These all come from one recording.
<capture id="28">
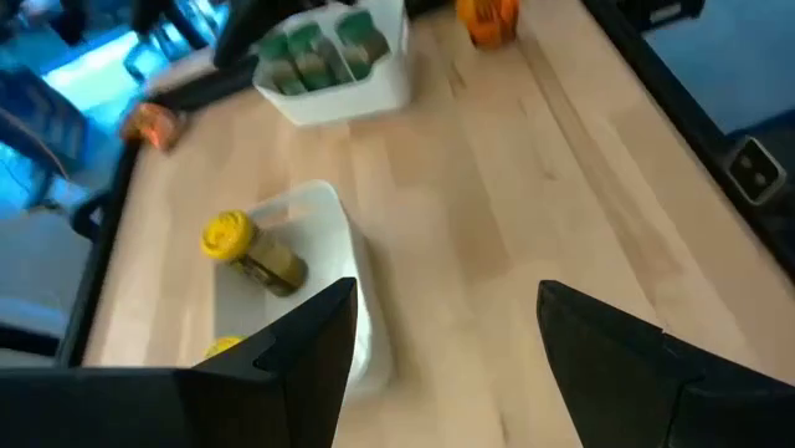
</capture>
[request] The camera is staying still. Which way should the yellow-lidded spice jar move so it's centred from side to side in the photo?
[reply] right
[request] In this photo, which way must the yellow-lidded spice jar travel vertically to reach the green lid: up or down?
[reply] up
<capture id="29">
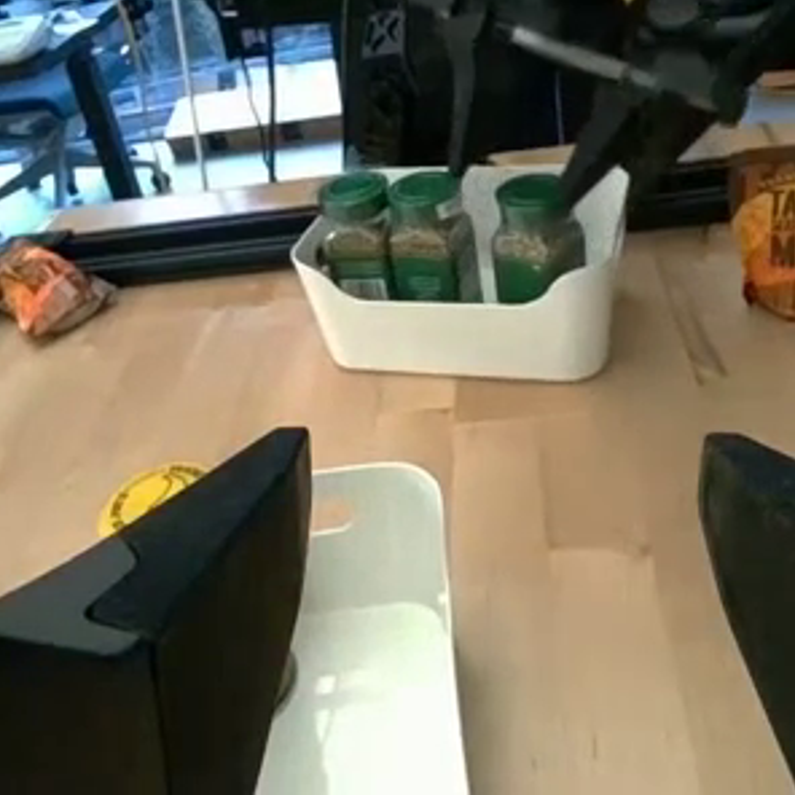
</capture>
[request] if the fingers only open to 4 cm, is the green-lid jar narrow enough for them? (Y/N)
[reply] N
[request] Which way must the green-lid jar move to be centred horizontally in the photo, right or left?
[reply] left
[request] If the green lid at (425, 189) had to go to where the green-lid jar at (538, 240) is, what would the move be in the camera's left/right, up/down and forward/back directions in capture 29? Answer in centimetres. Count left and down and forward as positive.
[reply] [-6.3, +3.2, -2.5]
